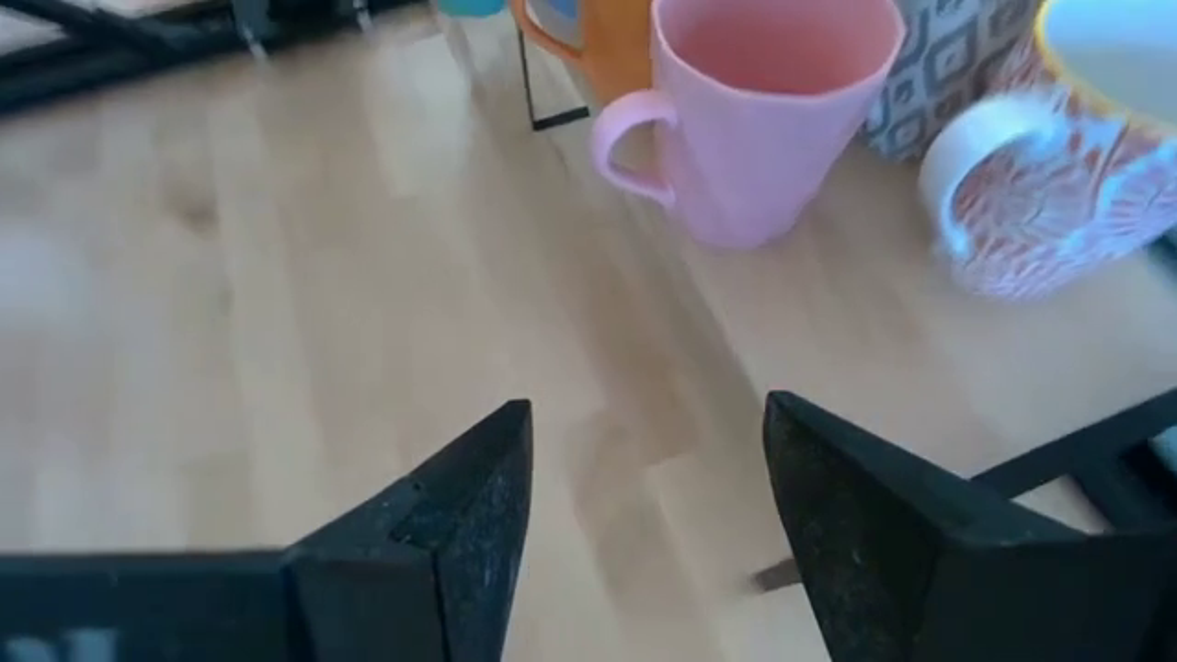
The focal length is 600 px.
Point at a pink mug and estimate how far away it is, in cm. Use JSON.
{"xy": [764, 111], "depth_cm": 19.8}
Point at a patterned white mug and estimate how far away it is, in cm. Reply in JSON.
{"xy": [1049, 184], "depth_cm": 20.4}
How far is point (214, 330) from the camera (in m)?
0.441
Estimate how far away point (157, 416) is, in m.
0.409
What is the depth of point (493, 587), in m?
0.081
